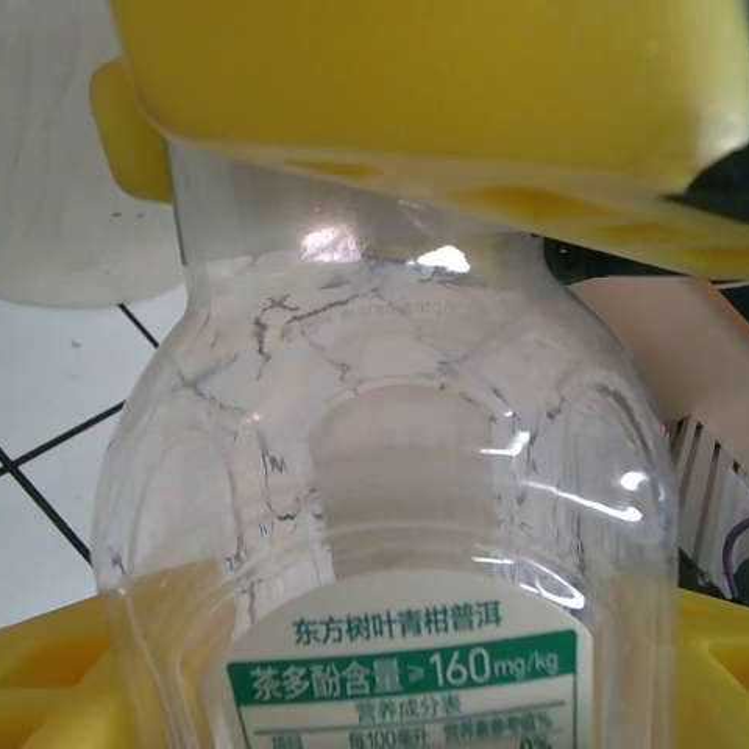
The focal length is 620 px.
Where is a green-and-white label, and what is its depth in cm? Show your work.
Position in the image: (451, 659)
Opposite edges: (231, 660), (590, 660)
Apparent size = 590 - 231 = 359 px
Real size ≈ 3.3 cm
Distance = focal length × real size / apparent size = 620 × 3.3 / 359 = 5.7 cm
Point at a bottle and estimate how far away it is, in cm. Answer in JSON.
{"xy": [386, 514], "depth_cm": 6.1}
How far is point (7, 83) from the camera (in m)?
0.217
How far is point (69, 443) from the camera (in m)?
0.294
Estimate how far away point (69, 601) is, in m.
0.260
